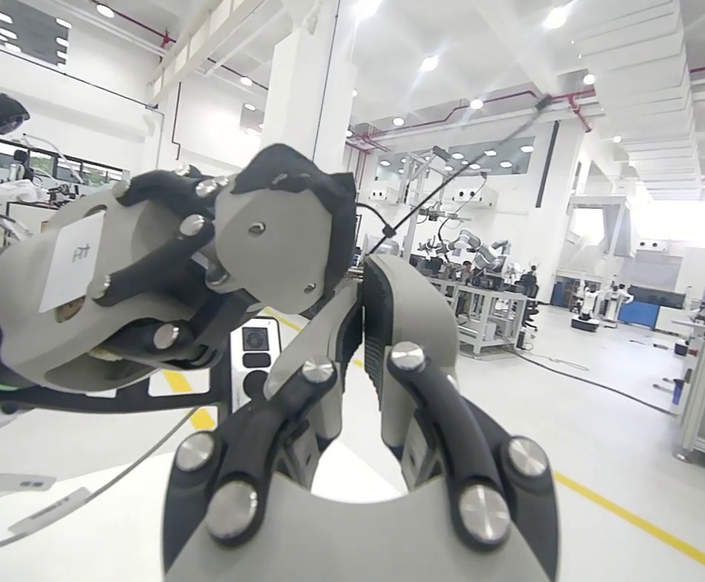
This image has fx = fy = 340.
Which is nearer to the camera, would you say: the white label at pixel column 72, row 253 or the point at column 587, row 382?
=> The white label at pixel column 72, row 253.
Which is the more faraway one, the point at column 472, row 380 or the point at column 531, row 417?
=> The point at column 472, row 380.
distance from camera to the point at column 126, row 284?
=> 0.10 meters.
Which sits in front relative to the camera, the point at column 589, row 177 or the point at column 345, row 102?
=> The point at column 345, row 102.
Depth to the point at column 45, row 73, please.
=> 5.53 meters.
